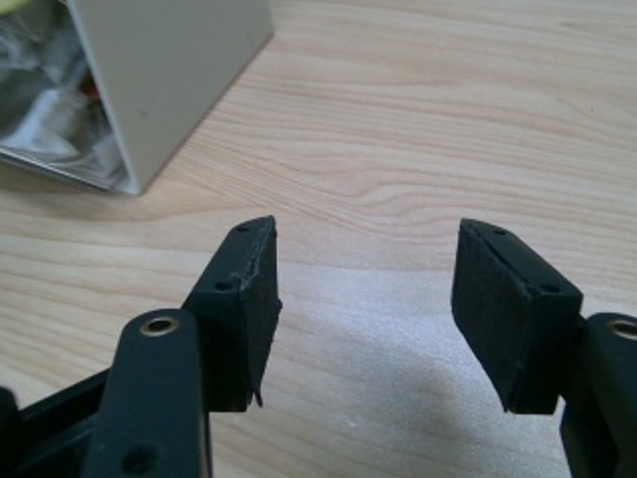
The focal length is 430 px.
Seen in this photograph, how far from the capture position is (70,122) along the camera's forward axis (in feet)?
0.524

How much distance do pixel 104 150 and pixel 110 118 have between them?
19mm

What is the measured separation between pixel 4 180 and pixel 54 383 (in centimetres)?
10.6

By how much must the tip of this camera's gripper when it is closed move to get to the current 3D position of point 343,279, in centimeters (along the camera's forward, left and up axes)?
(3.3, 0.4, -0.7)

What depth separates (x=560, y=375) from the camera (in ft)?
0.234

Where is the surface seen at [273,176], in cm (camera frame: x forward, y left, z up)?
(17.6, 1.8, 2.5)

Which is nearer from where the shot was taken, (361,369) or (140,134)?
(361,369)

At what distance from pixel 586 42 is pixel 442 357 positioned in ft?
0.587

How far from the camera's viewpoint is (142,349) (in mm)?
63

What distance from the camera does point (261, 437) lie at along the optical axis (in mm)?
120

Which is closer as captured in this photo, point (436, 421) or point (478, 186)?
point (436, 421)

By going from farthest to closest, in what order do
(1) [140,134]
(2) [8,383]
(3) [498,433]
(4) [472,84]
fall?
(4) [472,84]
(1) [140,134]
(2) [8,383]
(3) [498,433]

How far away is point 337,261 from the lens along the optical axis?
0.490ft

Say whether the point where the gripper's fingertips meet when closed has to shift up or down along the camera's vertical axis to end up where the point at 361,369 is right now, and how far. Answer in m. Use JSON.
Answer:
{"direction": "down", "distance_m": 0.032}

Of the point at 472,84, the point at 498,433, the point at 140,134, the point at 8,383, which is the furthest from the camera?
the point at 472,84

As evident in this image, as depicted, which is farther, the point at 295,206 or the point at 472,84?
the point at 472,84

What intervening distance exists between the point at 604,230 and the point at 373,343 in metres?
0.089

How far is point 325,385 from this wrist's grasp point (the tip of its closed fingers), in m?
0.040

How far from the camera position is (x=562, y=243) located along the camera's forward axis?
0.143 metres

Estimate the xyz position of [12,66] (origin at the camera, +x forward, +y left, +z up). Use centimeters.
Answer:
(14.6, 10.1, 5.7)

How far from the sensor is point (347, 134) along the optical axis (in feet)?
0.606

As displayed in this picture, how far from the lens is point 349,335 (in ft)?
0.439

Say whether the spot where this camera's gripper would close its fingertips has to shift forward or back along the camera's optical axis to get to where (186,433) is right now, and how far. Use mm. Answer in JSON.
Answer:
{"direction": "back", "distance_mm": 63}

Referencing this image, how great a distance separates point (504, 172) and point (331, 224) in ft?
0.228

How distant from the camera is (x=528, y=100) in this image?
7.28 inches

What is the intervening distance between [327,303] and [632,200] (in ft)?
0.376

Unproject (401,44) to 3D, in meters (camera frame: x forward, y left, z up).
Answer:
(0.219, -0.042, 0.099)
